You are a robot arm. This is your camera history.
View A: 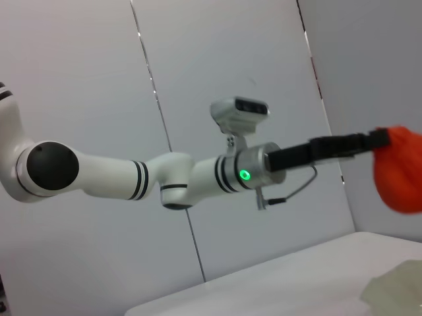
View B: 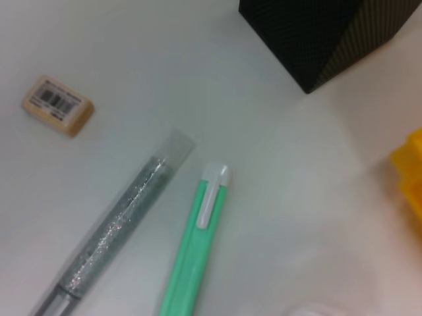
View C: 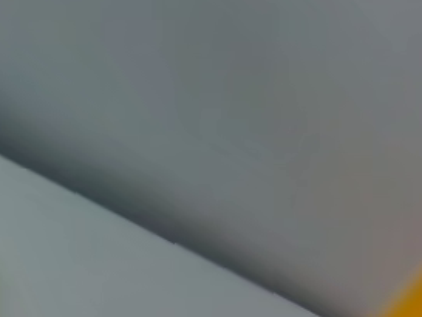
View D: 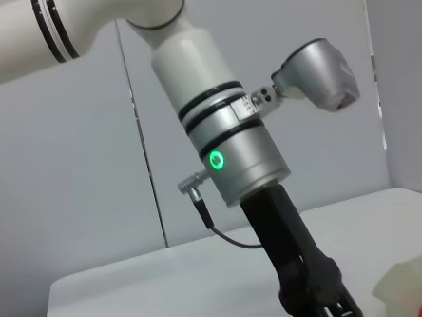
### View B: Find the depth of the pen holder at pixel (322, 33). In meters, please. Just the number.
0.190

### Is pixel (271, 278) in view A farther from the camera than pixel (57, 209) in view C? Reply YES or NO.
YES.

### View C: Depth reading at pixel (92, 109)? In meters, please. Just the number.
0.564

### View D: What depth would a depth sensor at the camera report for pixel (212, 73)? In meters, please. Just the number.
0.435

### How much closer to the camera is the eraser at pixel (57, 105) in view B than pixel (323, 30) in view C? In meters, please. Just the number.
0.217

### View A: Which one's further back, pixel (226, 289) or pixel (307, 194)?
pixel (307, 194)

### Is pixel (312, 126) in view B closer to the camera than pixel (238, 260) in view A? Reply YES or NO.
YES.

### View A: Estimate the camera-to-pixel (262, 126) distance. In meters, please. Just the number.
0.988

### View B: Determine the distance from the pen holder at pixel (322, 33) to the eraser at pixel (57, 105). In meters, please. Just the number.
0.146

